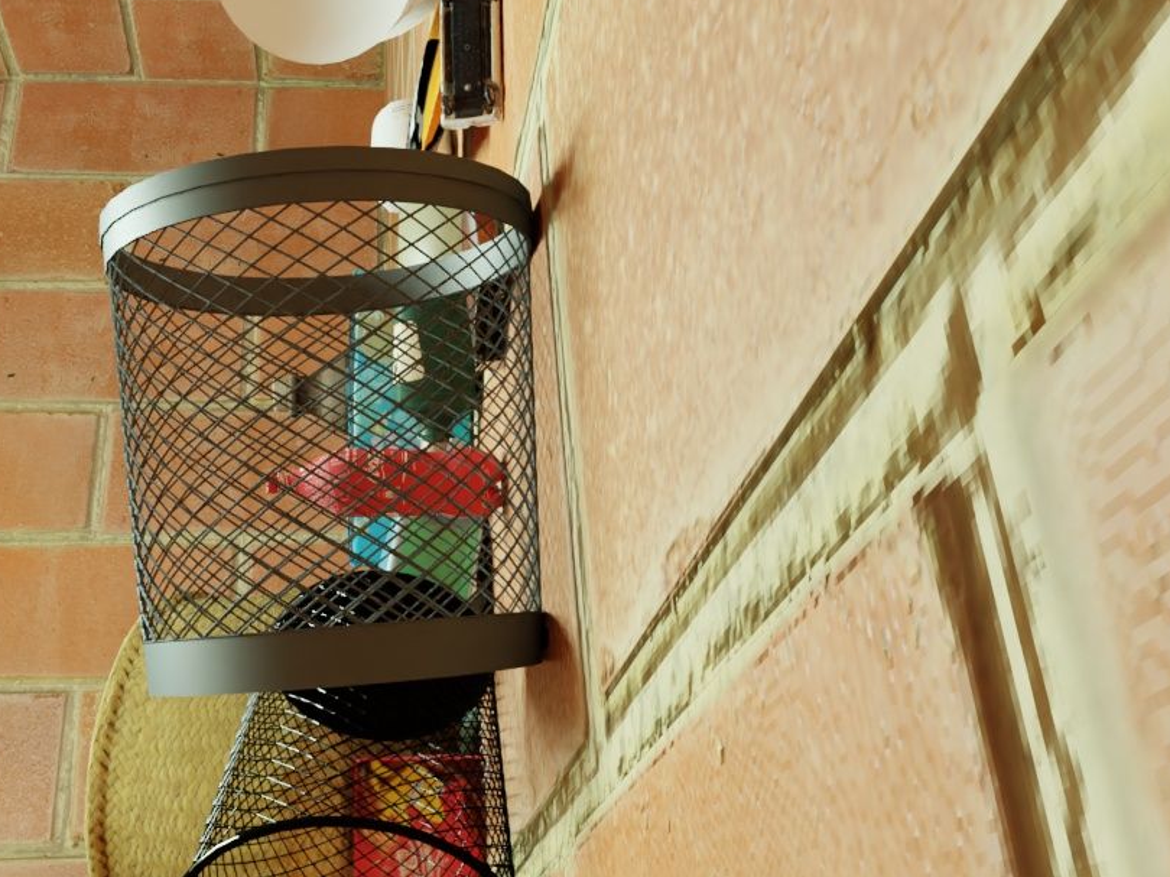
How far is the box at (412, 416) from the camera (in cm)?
101.1
